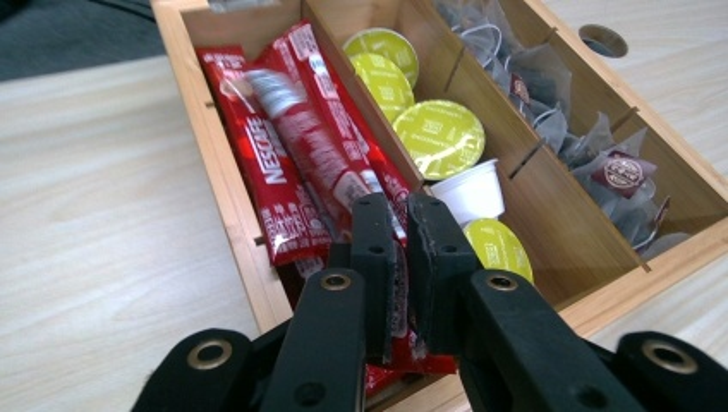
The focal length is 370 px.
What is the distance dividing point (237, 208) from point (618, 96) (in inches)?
8.34

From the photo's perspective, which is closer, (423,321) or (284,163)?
(423,321)

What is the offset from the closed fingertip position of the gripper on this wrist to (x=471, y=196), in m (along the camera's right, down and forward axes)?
(0.045, -0.012, 0.075)

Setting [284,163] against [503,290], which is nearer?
[503,290]

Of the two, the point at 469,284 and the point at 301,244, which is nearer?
the point at 469,284

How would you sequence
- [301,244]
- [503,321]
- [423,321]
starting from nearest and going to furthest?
[503,321]
[423,321]
[301,244]

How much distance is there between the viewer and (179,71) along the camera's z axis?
0.171 metres

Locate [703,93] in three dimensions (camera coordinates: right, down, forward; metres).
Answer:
(0.317, -0.105, 0.346)

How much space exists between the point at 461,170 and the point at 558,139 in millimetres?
59

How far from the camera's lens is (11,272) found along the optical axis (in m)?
0.187

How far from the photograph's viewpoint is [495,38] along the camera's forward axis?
0.239 metres

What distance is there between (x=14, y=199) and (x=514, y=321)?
0.861ft

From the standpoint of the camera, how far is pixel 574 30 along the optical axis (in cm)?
37.0

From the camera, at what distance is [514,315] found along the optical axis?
64mm

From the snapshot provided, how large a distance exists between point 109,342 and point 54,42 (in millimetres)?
1287

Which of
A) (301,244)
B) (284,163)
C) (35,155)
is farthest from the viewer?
(35,155)

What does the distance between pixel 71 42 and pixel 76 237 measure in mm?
1218

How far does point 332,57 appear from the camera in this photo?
198 millimetres

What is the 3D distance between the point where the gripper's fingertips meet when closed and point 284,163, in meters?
0.068

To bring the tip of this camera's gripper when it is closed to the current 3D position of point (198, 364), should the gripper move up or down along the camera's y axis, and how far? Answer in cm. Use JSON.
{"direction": "down", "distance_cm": 1.7}

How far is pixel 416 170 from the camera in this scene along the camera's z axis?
0.533 ft

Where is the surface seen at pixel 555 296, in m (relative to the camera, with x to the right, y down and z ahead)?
(0.103, 0.048, 0.200)

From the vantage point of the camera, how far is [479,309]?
0.224 feet

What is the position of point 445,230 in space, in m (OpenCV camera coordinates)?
(0.019, 0.006, 0.089)

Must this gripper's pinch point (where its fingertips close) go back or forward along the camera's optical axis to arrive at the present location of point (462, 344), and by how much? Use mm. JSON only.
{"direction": "back", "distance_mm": 34}

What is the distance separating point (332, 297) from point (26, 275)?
0.672 feet

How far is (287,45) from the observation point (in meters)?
0.202
